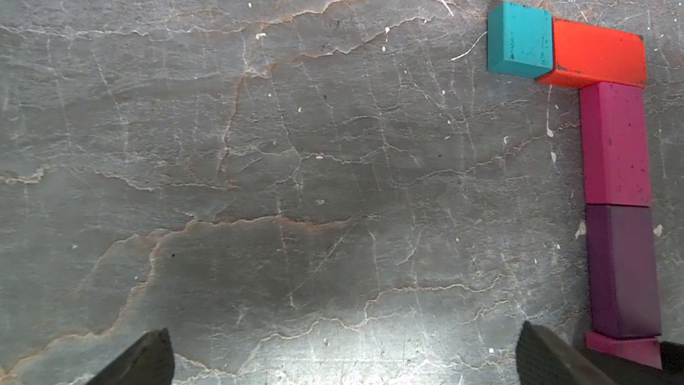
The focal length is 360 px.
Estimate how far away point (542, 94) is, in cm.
20.0
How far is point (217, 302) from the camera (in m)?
0.149
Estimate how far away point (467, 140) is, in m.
0.186
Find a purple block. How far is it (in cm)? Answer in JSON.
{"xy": [623, 272], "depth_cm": 18.0}
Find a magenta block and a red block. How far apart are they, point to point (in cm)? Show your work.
Magenta block: pixel (615, 142), depth ≈ 18.9 cm
Red block: pixel (596, 59), depth ≈ 19.3 cm
Gap in the image plane ≈ 4.2 cm
Depth gap = 19.3 - 18.9 = 0.4 cm
Distance = sqrt(gap in the image plane^2 + depth gap^2) = sqrt(4.2^2 + 0.4^2) = 4.2 cm
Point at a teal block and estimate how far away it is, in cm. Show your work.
Position in the image: (520, 37)
Edges: (487, 39), (553, 39)
Size in pixels = 553 - 487 = 66 px
Actual size ≈ 3.3 cm
Depth = focal length * actual size / size in pixels = 360 * 3.3 / 66 = 18.0 cm
